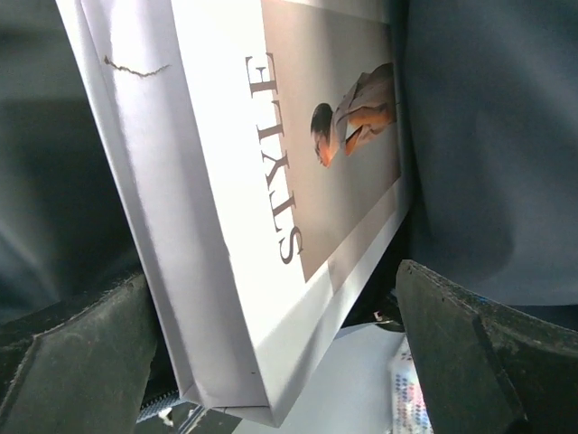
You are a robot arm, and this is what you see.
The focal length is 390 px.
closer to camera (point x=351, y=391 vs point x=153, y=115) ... Point x=153, y=115
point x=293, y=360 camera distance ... 12.8 centimetres
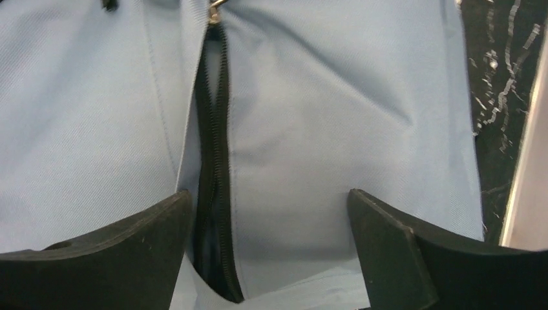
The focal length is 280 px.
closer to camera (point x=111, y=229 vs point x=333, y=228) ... Point x=111, y=229
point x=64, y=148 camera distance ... 18.2 centimetres
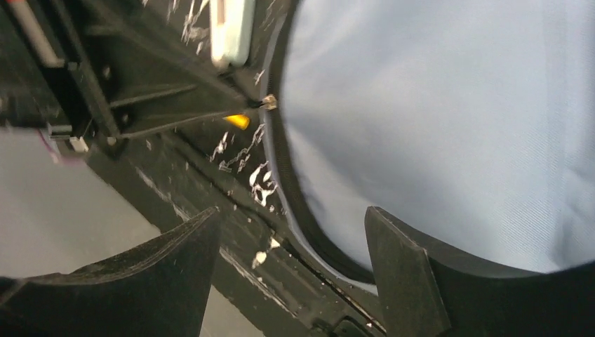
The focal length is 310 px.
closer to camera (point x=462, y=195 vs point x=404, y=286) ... Point x=404, y=286
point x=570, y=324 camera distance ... 4.2 centimetres
